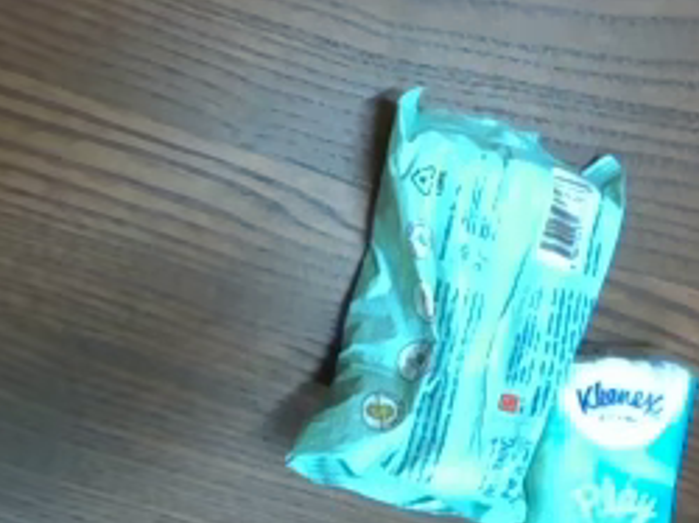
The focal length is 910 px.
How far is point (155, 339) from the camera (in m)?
0.292
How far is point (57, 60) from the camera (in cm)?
27.7
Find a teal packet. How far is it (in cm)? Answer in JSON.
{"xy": [493, 219], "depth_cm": 26.9}
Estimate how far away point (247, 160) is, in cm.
28.6
